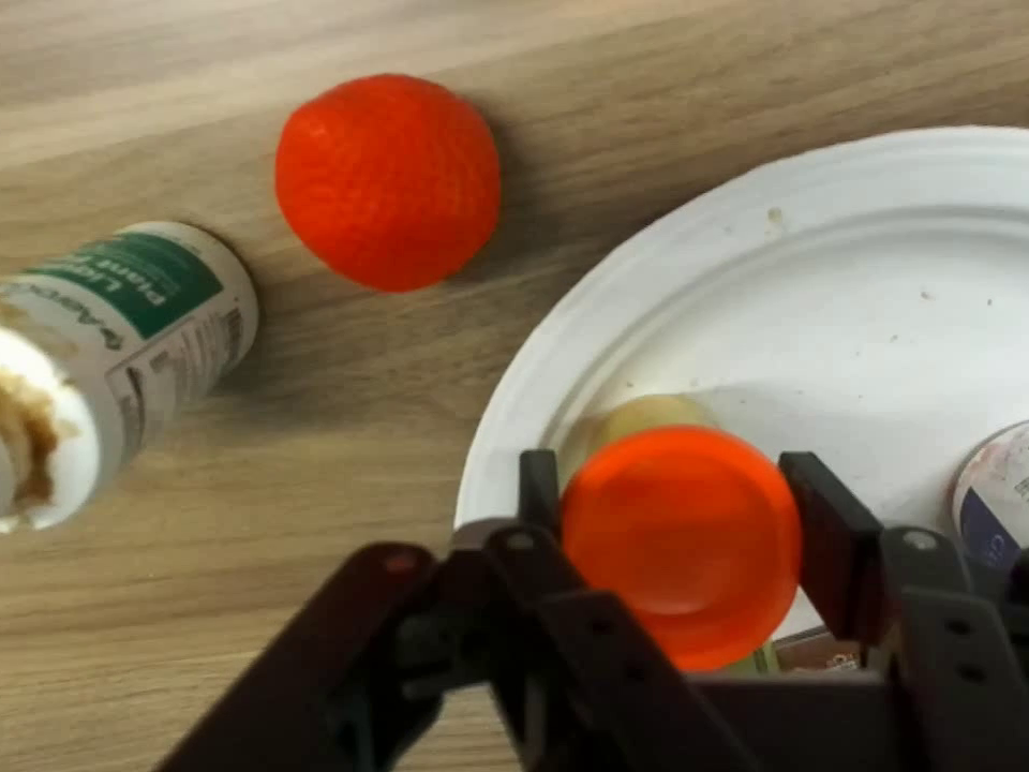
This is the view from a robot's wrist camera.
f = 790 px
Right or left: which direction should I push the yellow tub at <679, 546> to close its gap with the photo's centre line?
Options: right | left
left
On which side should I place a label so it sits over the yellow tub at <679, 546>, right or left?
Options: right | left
right
